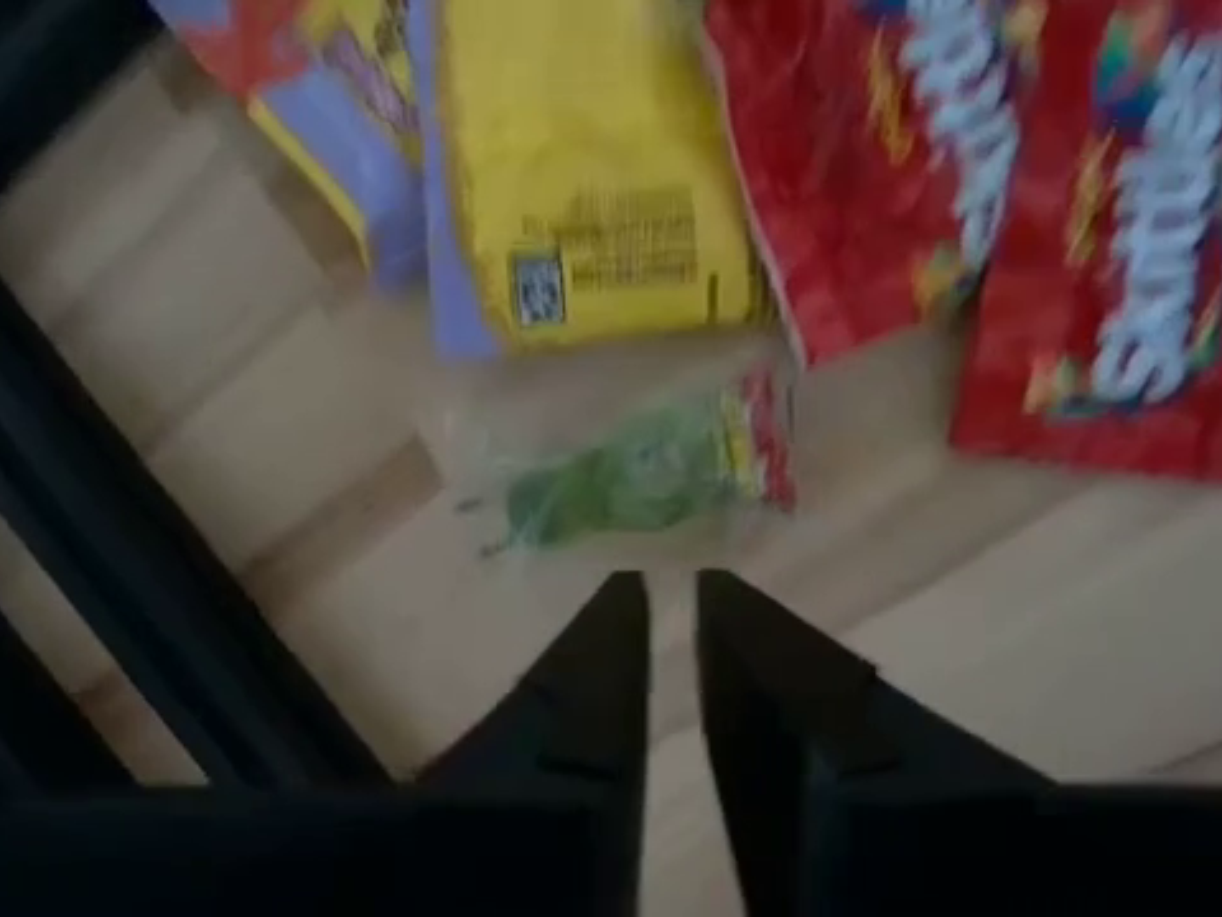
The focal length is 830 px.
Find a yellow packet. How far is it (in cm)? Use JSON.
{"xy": [586, 240], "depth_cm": 14.6}
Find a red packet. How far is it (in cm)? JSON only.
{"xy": [1185, 332], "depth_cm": 13.7}
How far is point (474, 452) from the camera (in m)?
0.169
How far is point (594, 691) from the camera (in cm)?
7.1
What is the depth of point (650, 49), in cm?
13.8
